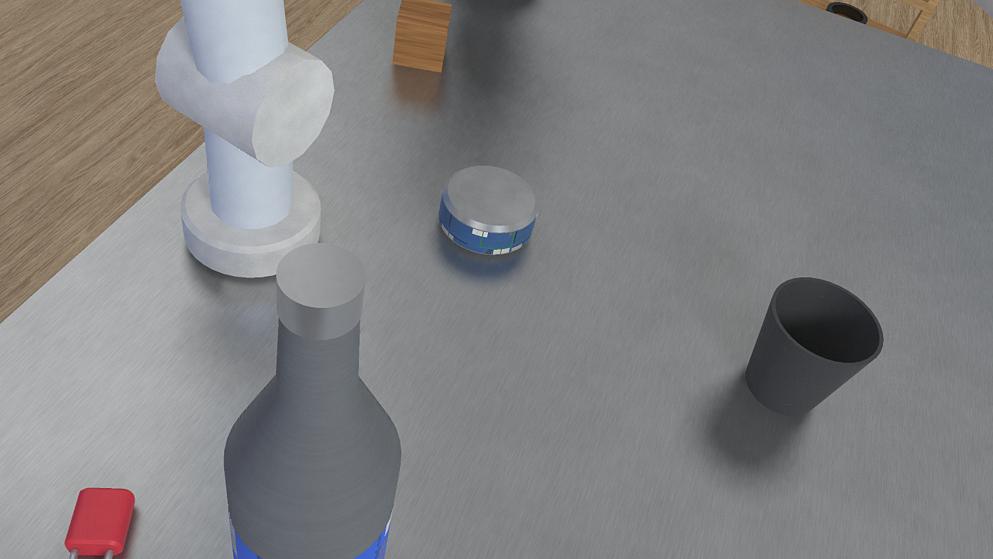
How far away does point (316, 339) sit from the point where this was shot?
=> 293 millimetres
From the camera's point of view, is the block seen at (421, 34) or the cup seen at (821, 333) farther away?
=> the block
Pick the nearer of the bottle seen at (313, 427) and the can seen at (488, 210).
=> the bottle
Is it point (291, 546) or point (561, 413) that's farther from the camera?
=> point (561, 413)
I need to know which of point (794, 388) and point (735, 86) is farther from the camera.
=> point (735, 86)
